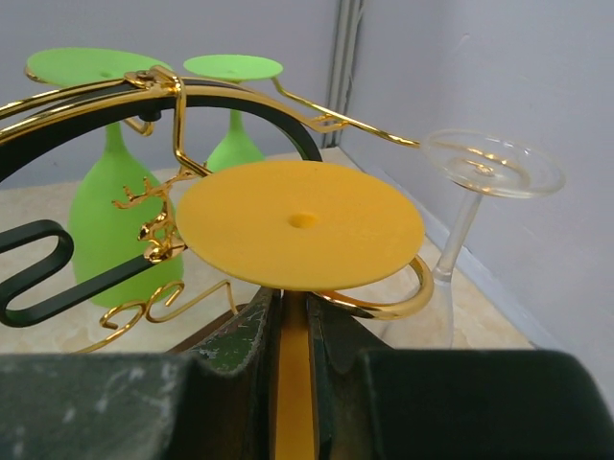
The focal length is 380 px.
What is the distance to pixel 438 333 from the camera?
423 mm

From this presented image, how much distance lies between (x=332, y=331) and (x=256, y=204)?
0.154 ft

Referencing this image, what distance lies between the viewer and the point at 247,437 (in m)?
0.060

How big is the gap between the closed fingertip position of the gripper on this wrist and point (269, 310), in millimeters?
44

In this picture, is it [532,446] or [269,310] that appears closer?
[532,446]

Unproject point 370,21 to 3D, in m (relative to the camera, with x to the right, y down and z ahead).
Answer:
(0.110, -0.364, 0.641)

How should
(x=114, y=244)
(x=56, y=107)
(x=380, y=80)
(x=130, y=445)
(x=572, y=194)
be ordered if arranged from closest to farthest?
1. (x=130, y=445)
2. (x=56, y=107)
3. (x=114, y=244)
4. (x=572, y=194)
5. (x=380, y=80)

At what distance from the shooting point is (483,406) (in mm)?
32

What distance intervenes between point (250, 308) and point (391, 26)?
0.618m

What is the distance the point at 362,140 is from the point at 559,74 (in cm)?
39.2

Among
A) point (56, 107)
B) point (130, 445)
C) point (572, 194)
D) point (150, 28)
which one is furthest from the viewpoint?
point (150, 28)

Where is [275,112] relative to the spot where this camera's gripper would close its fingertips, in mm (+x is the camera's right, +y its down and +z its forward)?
(-13, -85, 52)

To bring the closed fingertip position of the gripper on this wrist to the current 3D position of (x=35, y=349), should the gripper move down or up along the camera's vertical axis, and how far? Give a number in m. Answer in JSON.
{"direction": "down", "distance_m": 0.095}

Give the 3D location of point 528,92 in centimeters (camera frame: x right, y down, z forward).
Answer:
(24.4, -15.5, 41.0)

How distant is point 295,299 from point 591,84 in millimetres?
393

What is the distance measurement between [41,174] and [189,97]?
2.057ft

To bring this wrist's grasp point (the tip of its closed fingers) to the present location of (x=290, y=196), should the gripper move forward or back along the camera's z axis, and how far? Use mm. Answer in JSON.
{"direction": "back", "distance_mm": 26}

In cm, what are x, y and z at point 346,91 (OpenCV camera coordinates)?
(7.9, -27.9, 73.8)

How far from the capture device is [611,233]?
358 millimetres

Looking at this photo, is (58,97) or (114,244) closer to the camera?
(58,97)

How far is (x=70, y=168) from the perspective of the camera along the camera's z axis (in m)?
0.645

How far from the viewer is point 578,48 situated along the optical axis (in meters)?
0.355

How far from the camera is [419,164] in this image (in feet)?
1.966

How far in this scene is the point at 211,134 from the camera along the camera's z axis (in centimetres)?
71.2

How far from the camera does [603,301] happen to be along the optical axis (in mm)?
375

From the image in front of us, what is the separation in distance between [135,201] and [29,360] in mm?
151

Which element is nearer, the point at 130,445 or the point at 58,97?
the point at 130,445
